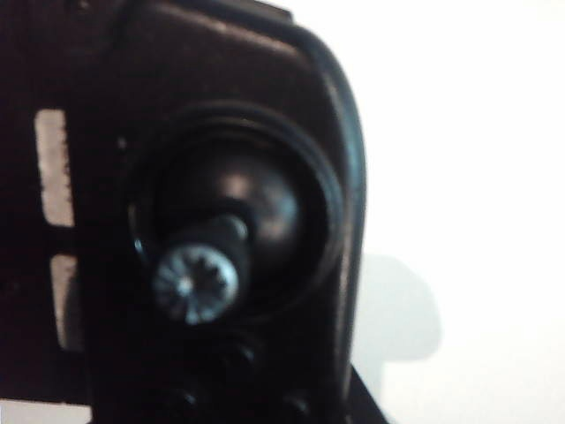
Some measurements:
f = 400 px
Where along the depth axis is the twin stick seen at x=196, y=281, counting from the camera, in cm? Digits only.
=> 5.8
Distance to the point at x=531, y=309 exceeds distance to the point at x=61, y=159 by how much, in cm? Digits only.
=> 3.9
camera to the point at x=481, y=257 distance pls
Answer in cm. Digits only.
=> 10.4
